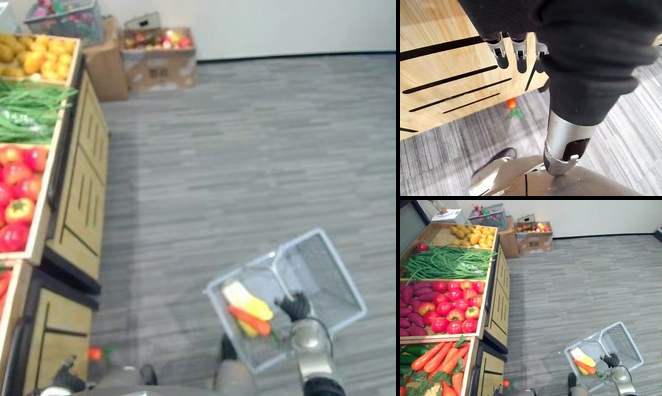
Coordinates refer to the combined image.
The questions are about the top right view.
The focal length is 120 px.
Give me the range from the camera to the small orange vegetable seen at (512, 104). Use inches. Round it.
25in.

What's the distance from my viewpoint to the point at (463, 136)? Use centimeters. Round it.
It's 57cm away.

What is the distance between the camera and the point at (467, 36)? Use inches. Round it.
Around 8in.

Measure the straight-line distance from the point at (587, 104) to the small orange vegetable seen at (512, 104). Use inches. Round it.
They're about 23in apart.

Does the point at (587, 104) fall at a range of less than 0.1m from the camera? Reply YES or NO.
YES.

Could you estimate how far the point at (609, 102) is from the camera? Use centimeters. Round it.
Looks like 6cm.

